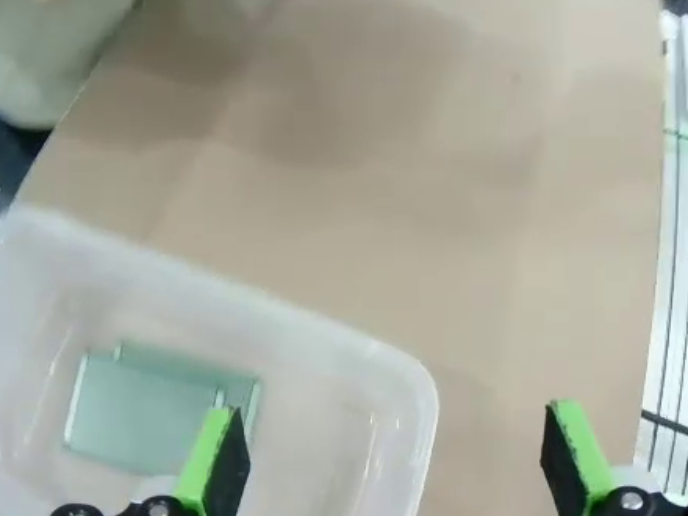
What distance is pixel (225,155) from the camera at?
=> 19.3 inches
What distance is pixel (89,473) from the camera at?
=> 15.1 inches
What distance is pixel (25,504) from the camera at?
=> 14.3 inches
What distance is pixel (91,269) from the camera at?
=> 15.5 inches
What distance is pixel (307,460) from the camera at?
=> 16.0 inches
What distance is pixel (24,477) from the camera at?
=> 14.7 inches
